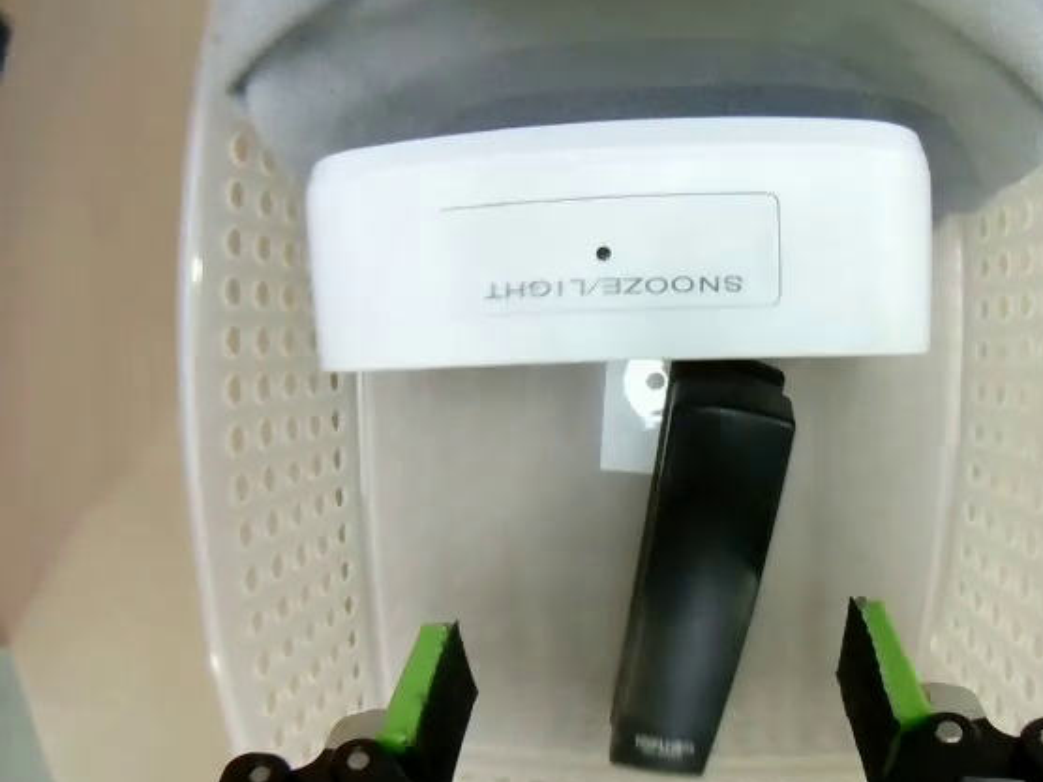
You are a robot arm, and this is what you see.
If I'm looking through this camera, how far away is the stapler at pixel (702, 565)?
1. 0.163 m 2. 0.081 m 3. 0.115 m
1
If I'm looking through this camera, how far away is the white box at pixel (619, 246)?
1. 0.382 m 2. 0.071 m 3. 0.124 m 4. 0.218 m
3
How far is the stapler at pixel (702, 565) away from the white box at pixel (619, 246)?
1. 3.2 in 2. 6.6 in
1
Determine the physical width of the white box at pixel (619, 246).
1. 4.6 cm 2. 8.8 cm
1
